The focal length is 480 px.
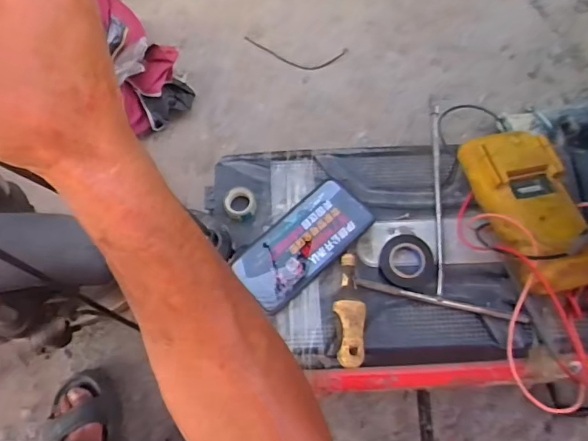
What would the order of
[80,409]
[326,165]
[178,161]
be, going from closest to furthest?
[326,165], [80,409], [178,161]

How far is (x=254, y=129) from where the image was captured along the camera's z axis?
1.04m

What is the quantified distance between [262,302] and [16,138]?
359 mm

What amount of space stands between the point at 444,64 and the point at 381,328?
2.574 feet

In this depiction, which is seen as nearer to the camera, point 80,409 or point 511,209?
point 511,209

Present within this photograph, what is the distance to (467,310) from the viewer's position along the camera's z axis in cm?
49.9

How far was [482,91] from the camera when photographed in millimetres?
1045

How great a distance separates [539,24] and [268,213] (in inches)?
37.31

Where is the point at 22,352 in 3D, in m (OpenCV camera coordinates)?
(-0.501, 0.243, 0.875)

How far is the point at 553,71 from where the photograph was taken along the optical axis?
3.606 feet

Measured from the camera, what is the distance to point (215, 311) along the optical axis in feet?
0.82

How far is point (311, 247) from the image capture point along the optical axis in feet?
1.73

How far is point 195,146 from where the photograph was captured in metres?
1.05

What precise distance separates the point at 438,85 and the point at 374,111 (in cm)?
16.3

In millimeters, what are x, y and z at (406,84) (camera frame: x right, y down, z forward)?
(252, -306, 1068)

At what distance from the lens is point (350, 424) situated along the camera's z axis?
31.59 inches

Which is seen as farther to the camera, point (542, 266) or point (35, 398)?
point (35, 398)

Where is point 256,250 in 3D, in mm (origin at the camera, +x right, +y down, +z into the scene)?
(-42, 34, 535)

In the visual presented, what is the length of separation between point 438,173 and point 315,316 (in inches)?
8.80

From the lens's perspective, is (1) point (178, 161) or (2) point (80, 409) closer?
(2) point (80, 409)

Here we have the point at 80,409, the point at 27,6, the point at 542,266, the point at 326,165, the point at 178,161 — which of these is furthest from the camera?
the point at 178,161

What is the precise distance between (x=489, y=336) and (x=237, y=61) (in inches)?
34.99

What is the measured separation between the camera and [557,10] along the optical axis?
1.15 m
